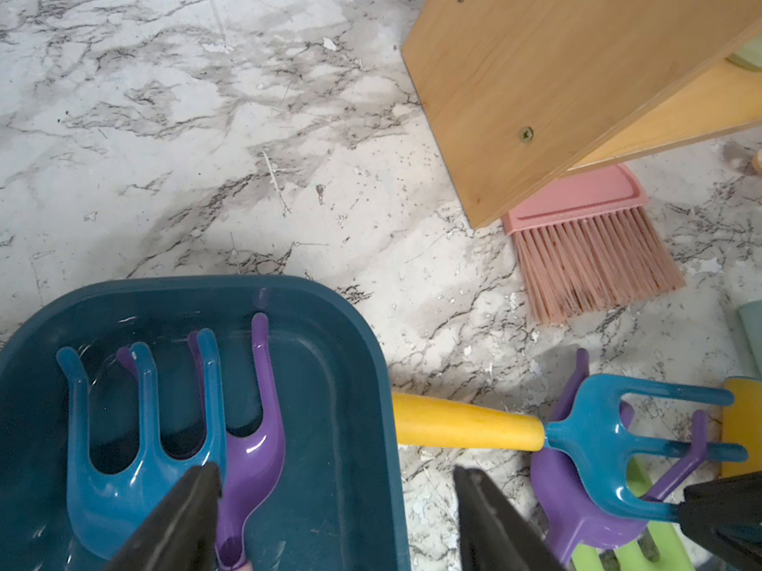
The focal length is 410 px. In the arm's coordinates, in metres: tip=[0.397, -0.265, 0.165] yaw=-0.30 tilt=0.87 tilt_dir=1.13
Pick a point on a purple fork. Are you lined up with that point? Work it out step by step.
Purple fork: pixel (255, 438)
Going straight down, the gripper lands at: (290, 456)
Gap right in the picture ≈ -0.019 m
Gap up in the picture ≈ 0.008 m
Picture right, in the arm's axes = (cos(yaw), sin(yaw)) = (cos(-0.30), sin(-0.30)) = (0.955, -0.296)
Picture up, in the arm's axes = (-sin(yaw), cos(yaw)) = (0.296, 0.955)
Move = gap right * picture right + gap up * picture up = -0.019 * (0.955, -0.296) + 0.008 * (0.296, 0.955) = (-0.016, 0.013) m
Target = tip + move = (0.397, -0.265) + (-0.016, 0.013) = (0.381, -0.252) m
Distance to move = sqrt((-0.016)^2 + 0.013^2) = 0.021 m
Lined up (within 0.02 m)? 0.021 >= 0.02, so no
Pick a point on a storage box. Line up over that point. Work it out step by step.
Storage box: pixel (338, 401)
Going straight down, the gripper lands at: (290, 456)
Gap right in the picture ≈ 0.025 m
Gap up in the picture ≈ 0.025 m
Picture right, in the arm's axes = (cos(yaw), sin(yaw)) = (cos(-0.30), sin(-0.30)) = (0.955, -0.296)
Picture up, in the arm's axes = (-sin(yaw), cos(yaw)) = (0.296, 0.955)
Move = gap right * picture right + gap up * picture up = 0.025 * (0.955, -0.296) + 0.025 * (0.296, 0.955) = (0.031, 0.016) m
Target = tip + move = (0.397, -0.265) + (0.031, 0.016) = (0.428, -0.249) m
Distance to move = sqrt(0.031^2 + 0.016^2) = 0.035 m
Lined up already (within 0.02 m)? 0.035 >= 0.02, so no
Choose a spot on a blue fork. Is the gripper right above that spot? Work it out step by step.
Blue fork: pixel (120, 501)
Going straight down, the gripper lands at: (290, 456)
Gap right in the picture ≈ -0.077 m
Gap up in the picture ≈ -0.015 m
Picture right, in the arm's axes = (cos(yaw), sin(yaw)) = (cos(-0.30), sin(-0.30)) = (0.955, -0.296)
Picture up, in the arm's axes = (-sin(yaw), cos(yaw)) = (0.296, 0.955)
Move = gap right * picture right + gap up * picture up = -0.077 * (0.955, -0.296) + (-0.015) * (0.296, 0.955) = (-0.078, 0.008) m
Target = tip + move = (0.397, -0.265) + (-0.078, 0.008) = (0.319, -0.257) m
Distance to move = sqrt((-0.078)^2 + 0.008^2) = 0.078 m
Lined up (within 0.02 m)? 0.078 >= 0.02, so no
